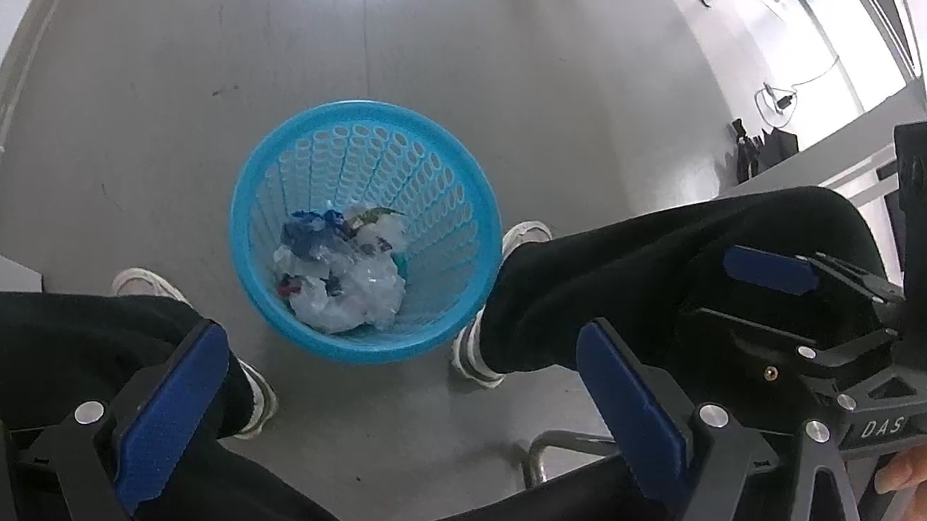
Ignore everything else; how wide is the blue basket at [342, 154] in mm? Best guess: 267 mm.
